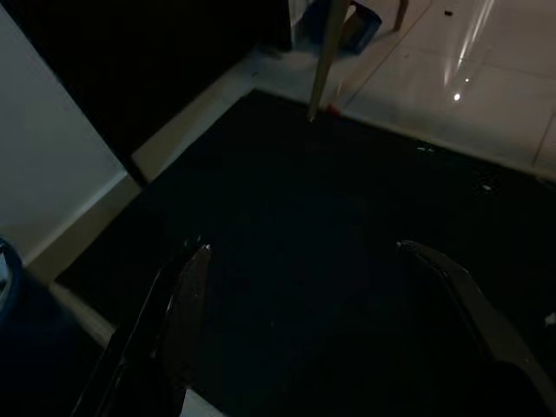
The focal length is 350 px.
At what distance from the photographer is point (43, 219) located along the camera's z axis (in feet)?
2.82

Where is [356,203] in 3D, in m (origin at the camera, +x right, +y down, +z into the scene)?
(0.202, -0.003, 0.919)

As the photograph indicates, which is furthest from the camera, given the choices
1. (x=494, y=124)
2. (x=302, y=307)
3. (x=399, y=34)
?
(x=399, y=34)

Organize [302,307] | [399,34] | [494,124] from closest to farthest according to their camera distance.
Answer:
[302,307], [494,124], [399,34]

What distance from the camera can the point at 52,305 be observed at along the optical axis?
751mm

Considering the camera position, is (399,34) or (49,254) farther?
(399,34)

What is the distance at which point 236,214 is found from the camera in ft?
3.12

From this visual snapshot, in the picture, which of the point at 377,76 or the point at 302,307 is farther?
the point at 377,76

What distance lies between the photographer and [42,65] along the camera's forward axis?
27.94 inches

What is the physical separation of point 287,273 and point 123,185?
523 millimetres

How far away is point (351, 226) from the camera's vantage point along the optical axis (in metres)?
0.88

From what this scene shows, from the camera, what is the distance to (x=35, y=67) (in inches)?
27.63

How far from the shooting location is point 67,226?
910 millimetres

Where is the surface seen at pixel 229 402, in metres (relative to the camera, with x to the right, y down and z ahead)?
(-0.097, 0.392, 0.703)

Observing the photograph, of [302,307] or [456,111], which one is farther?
[456,111]

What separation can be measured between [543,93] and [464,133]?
0.962ft

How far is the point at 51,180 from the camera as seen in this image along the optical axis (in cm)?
83.3

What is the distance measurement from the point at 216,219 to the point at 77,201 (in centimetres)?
35.8

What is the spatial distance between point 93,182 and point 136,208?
13.8 cm

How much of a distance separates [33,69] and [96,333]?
58.2 cm

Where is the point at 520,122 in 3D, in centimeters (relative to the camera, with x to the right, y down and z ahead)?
(68.8, -23.3, 100.5)

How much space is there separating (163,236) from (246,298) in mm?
293

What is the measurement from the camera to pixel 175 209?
992 mm
